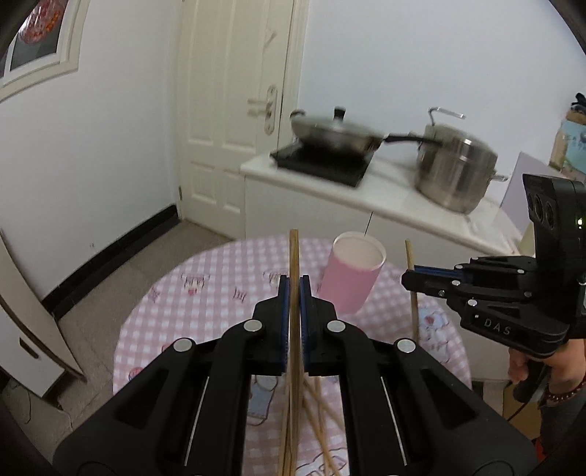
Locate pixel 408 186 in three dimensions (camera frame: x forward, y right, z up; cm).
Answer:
(70.2, 38.9, 13.6)

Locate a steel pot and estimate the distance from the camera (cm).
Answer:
(454, 175), 52.8 cm

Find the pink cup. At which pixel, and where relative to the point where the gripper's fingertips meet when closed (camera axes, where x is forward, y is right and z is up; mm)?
[351,282], offset (171, 79, -43)

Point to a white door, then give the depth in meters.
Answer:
(238, 109), 1.084 meters

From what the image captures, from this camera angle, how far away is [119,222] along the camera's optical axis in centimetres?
123.3

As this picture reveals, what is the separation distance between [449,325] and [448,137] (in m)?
0.503

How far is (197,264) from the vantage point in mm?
403

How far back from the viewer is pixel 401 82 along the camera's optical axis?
724mm

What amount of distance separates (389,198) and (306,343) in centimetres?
58.8

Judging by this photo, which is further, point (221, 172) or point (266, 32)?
point (221, 172)

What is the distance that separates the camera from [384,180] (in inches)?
27.95

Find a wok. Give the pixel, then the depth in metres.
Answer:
(337, 135), 0.600 metres

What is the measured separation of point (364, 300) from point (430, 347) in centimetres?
14.9

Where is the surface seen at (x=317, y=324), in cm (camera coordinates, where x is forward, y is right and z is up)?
(8.7, 0.9, -4.0)

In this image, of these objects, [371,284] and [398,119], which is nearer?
[371,284]

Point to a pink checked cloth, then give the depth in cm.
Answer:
(205,293), 34.9 cm

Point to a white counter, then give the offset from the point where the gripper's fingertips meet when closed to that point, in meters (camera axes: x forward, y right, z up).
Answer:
(396, 204), offset (0.431, 0.270, 0.091)

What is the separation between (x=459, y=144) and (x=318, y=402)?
67.5cm

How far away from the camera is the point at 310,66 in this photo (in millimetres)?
836

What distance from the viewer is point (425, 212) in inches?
21.64

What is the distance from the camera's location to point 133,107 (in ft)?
3.352

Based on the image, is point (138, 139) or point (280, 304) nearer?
point (280, 304)

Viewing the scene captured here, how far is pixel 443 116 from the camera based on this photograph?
0.716 meters
